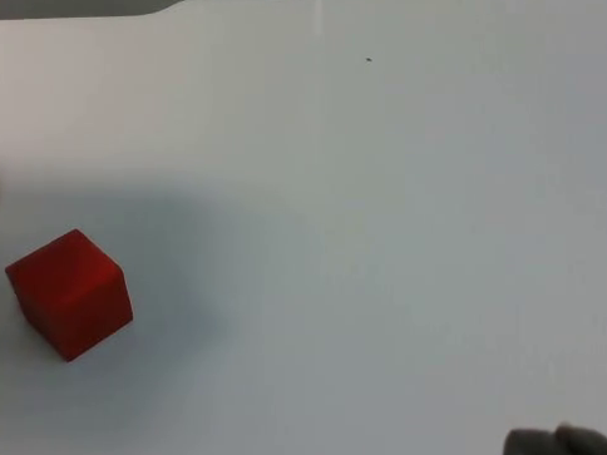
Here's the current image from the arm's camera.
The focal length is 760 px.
Seen from the camera, the cube at (x=69, y=293) lies at a depth of 43.3 centimeters.
The image puts pixel (x=208, y=21) at a depth of 75.3 centimeters.
From the camera's viewpoint, the closer of pixel (x=519, y=166) and pixel (x=192, y=270) is pixel (x=192, y=270).
Looking through the camera, pixel (x=87, y=331) is about 45.3 centimeters away.
The cube at (x=69, y=293) and pixel (x=192, y=270) sit about 10.2 centimeters from each other.
The distance from the camera to pixel (x=136, y=401) is 43.9 centimeters.
As the crow flies, pixel (x=87, y=331) to pixel (x=277, y=386) is 12.0 centimeters.
